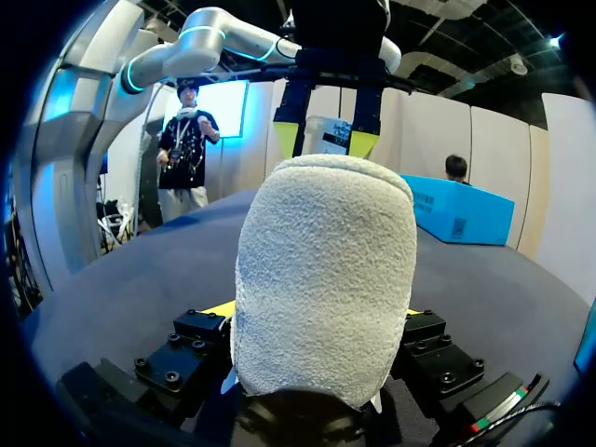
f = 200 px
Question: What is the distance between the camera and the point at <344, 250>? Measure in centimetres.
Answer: ~5.5 cm.

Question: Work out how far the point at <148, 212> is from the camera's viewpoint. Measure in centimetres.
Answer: ~204.7 cm.

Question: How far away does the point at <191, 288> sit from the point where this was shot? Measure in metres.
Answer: ~0.174 m.

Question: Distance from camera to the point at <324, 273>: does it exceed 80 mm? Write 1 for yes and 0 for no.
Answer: 0

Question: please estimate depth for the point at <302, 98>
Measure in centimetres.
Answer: ~12.8 cm.

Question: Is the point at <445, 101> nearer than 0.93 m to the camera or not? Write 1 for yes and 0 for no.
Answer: 0

